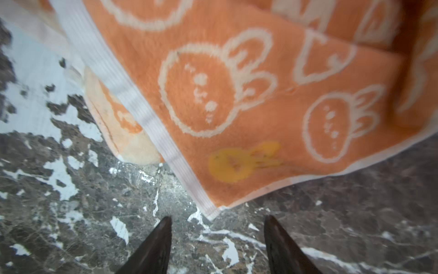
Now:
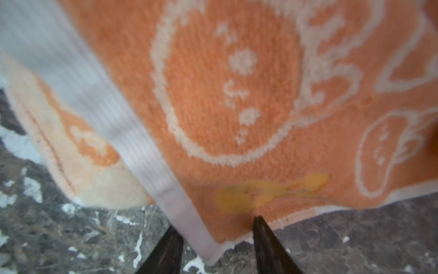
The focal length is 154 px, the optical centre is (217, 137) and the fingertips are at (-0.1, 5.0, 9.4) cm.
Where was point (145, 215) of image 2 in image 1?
[159, 175]
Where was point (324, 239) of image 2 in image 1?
[298, 202]
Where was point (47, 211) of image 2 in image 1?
[100, 173]
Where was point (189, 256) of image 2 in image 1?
[191, 210]
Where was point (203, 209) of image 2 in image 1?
[199, 174]
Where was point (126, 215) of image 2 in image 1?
[148, 176]
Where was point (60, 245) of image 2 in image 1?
[108, 197]
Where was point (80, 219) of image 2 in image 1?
[120, 178]
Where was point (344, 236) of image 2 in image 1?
[316, 200]
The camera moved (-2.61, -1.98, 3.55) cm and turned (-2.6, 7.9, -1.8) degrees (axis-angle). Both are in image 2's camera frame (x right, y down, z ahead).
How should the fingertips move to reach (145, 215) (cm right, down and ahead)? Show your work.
In image 1: (159, 175)
Lens distortion: small
Corrected for the turn = (159, 175) rotated by (2.6, -7.9, 1.8) degrees = (133, 168)
Disparity in y = 168 - 215 = -47 px
Pixels from centre = 168 - 137 = 31 px
Depth = (focal length * move down - pixels from centre * move ahead) / disparity = (154 * (-1.98) - 31 * 3.55) / (-47) = (-304.92 - 110.05) / (-47) = -414.97 / (-47) = 8.8 cm
Right of the camera: about -4.2 cm
Down from the camera: about 4.2 cm
From the fingertips = (right, down, depth) - fingertips = (-4.2, 4.2, 8.8) - (-0.1, 5.0, 9.4) = (-4.1, -0.8, -0.6) cm
Between the fingers? maybe
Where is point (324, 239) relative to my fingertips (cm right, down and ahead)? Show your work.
In image 1: (298, 202)
Lens distortion: small
Corrected for the turn = (298, 202) rotated by (2.6, -7.9, 1.8) degrees = (270, 192)
Disparity in x = 270 - 324 = -54 px
Pixels from centre = 270 - 217 = 53 px
Depth = (focal length * move right - pixels from centre * move ahead) / disparity = (154 * (-2.61) - 53 * 3.55) / (-54) = (-401.94 - 188.15) / (-54) = -590.09 / (-54) = 10.9 cm
Right of the camera: about 7.6 cm
Down from the camera: about 6.8 cm
From the fingertips = (right, down, depth) - fingertips = (7.6, 6.8, 10.9) - (-0.1, 5.0, 9.4) = (7.7, 1.8, 1.5) cm
Between the fingers? no
